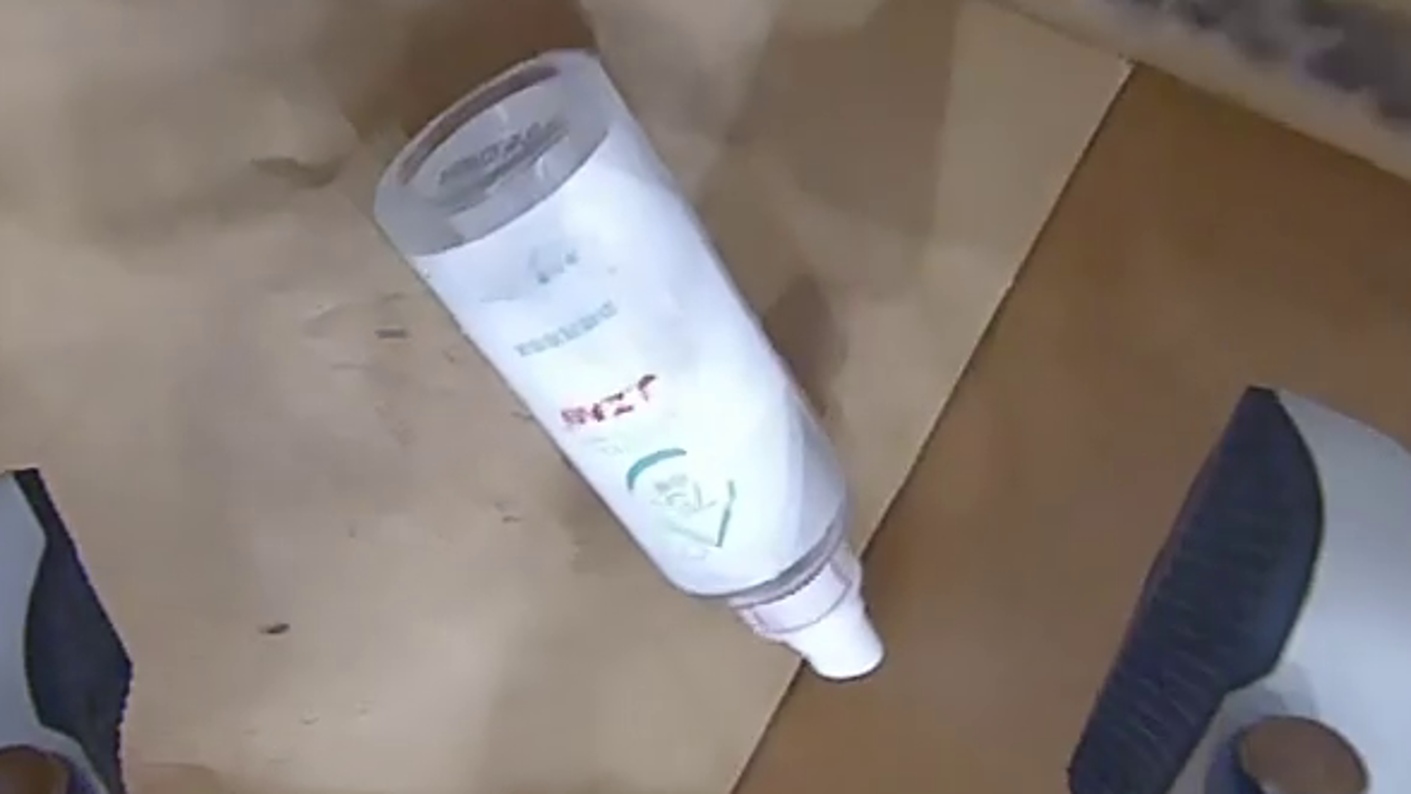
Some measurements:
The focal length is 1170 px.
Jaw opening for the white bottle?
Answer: 3.8 centimeters
